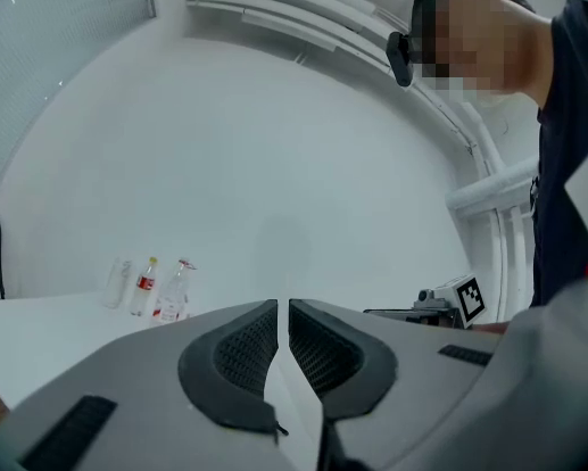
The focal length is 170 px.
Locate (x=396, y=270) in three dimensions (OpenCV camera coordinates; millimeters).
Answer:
(577, 205, 905)

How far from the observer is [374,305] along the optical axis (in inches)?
32.65

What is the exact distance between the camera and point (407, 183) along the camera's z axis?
1.070m

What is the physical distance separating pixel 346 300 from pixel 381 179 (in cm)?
75.2

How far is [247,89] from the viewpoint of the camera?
82.7 centimetres

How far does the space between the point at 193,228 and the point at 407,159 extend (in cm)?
149.4

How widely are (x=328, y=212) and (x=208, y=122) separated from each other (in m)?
0.784

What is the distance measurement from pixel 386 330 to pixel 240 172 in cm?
79.4

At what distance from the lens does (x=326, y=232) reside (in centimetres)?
81.0

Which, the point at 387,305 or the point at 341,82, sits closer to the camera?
the point at 387,305

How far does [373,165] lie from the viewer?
0.990 metres

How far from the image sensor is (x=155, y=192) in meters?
0.600

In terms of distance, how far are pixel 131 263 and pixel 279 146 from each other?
86.4 centimetres

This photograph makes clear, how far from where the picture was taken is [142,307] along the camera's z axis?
518 mm

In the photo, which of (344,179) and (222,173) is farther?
(344,179)

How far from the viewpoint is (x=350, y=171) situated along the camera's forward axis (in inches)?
36.30

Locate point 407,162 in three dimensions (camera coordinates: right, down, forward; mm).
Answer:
(884, -540, 1124)

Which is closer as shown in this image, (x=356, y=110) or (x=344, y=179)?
(x=344, y=179)

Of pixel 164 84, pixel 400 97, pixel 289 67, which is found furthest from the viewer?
pixel 400 97

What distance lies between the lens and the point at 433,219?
3.617 ft

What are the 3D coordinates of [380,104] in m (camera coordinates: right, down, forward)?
(0.799, -1.149, 1.197)

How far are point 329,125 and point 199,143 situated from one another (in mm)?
776

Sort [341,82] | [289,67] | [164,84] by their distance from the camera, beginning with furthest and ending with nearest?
[341,82], [289,67], [164,84]
